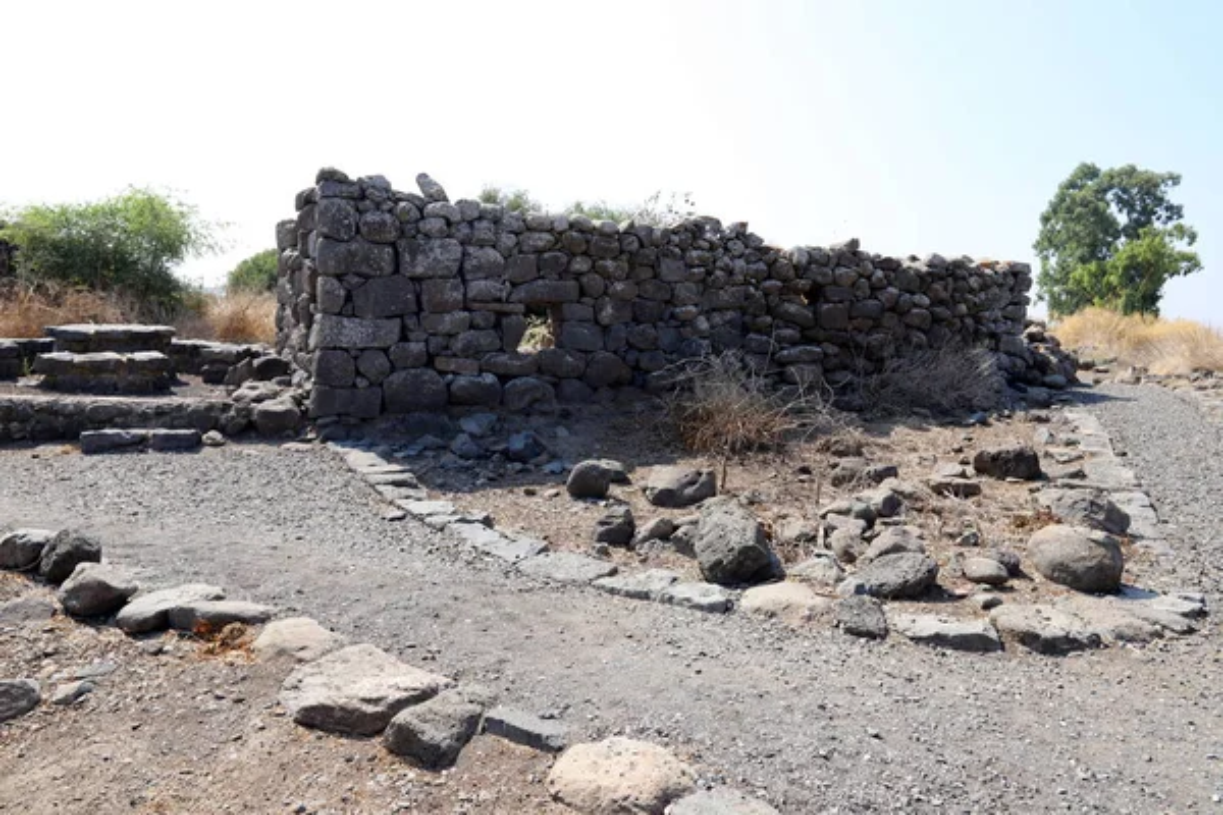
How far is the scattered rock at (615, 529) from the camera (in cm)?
514.8
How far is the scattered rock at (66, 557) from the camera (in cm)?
402.0
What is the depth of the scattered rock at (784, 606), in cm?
401.2
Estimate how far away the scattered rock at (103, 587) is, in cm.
366.8
